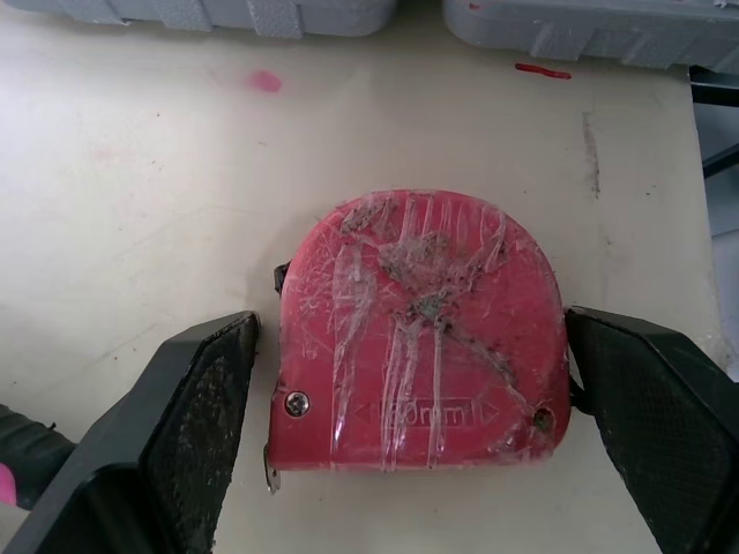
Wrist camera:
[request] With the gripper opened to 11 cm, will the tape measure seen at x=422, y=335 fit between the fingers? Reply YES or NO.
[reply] YES
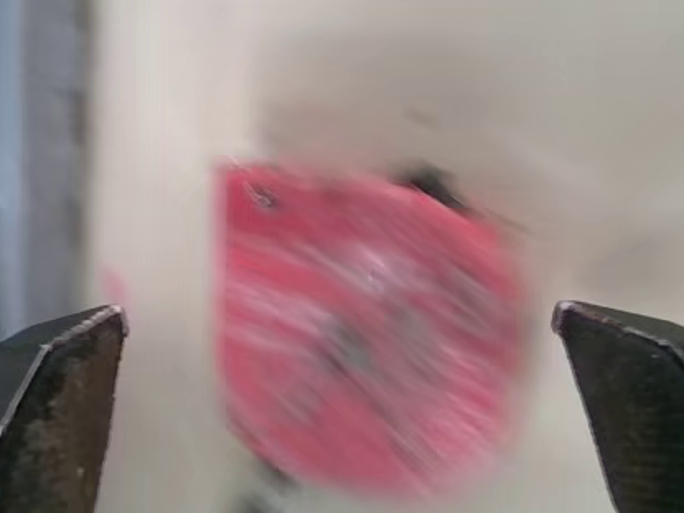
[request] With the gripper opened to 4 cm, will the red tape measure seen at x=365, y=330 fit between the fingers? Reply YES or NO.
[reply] NO
